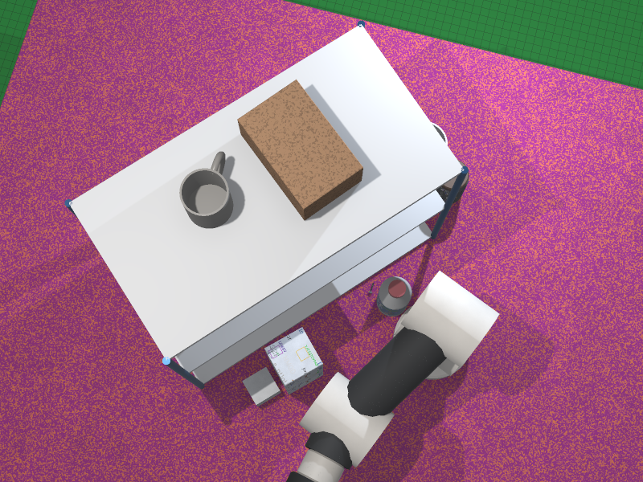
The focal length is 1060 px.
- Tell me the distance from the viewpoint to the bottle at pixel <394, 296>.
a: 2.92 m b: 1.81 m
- b
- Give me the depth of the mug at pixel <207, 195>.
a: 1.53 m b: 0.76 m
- a
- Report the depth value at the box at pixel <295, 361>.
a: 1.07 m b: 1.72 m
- b
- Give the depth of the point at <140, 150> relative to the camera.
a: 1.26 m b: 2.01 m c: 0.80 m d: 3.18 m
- b
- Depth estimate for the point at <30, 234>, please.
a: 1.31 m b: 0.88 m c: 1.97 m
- c
